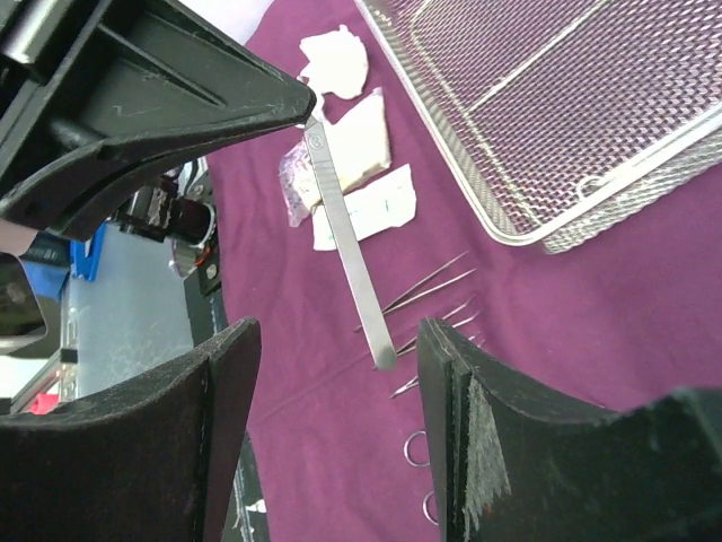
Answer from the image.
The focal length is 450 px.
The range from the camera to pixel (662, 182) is 27.1 cm.
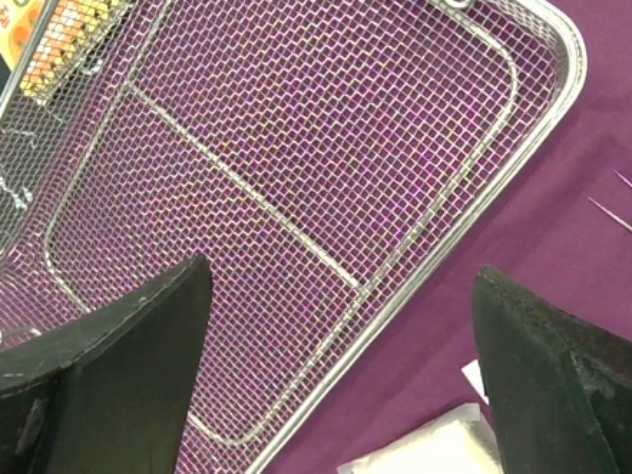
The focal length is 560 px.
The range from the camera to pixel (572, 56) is 20.4 cm.
